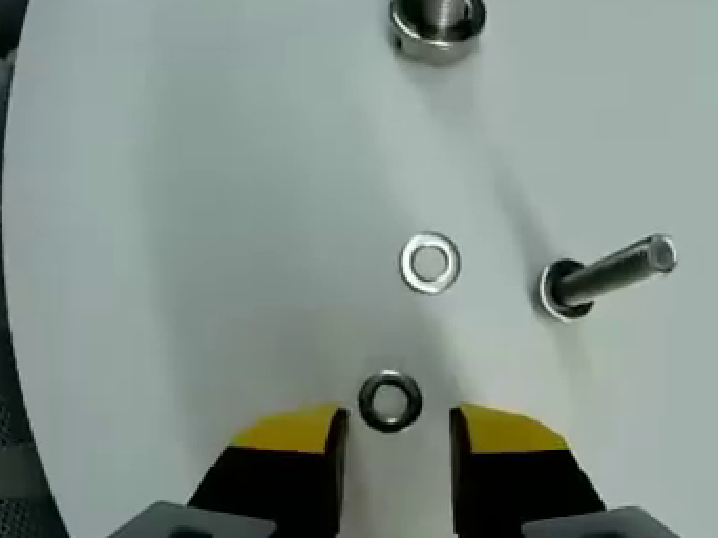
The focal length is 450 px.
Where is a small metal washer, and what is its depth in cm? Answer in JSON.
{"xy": [425, 244], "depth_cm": 13.9}
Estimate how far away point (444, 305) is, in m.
0.133
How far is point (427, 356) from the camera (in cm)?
12.9
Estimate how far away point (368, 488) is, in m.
0.116
